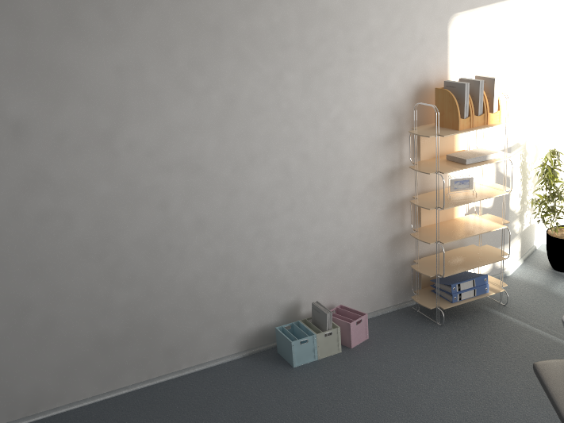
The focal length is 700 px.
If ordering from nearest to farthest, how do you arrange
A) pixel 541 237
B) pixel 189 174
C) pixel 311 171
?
1. pixel 189 174
2. pixel 311 171
3. pixel 541 237

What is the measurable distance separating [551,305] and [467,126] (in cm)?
153

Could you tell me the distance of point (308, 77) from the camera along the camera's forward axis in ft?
15.0

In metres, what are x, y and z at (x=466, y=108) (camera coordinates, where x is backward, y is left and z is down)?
(-4.74, -1.22, -0.68)

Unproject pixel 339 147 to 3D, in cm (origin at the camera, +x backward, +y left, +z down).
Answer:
(-479, -38, -43)

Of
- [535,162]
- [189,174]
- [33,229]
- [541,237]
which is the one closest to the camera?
[33,229]

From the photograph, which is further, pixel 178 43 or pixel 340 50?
pixel 340 50

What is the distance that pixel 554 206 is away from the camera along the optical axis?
5620 millimetres

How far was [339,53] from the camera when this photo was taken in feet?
15.1

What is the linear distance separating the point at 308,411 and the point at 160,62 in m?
2.24

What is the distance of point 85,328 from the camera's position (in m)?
4.30

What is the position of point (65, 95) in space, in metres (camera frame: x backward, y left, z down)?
(-3.91, 1.21, -0.65)

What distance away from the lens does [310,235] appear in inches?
192

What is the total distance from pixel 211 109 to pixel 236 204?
64 centimetres

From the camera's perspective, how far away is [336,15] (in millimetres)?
4536

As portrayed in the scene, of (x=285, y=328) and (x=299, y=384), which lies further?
(x=285, y=328)

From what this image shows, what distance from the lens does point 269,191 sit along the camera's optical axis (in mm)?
4638

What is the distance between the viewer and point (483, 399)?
4175mm

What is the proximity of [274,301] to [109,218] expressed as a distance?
132 centimetres

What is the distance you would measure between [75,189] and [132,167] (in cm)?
36

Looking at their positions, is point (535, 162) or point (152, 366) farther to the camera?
point (535, 162)

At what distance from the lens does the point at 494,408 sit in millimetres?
4086

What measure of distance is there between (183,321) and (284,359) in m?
0.74
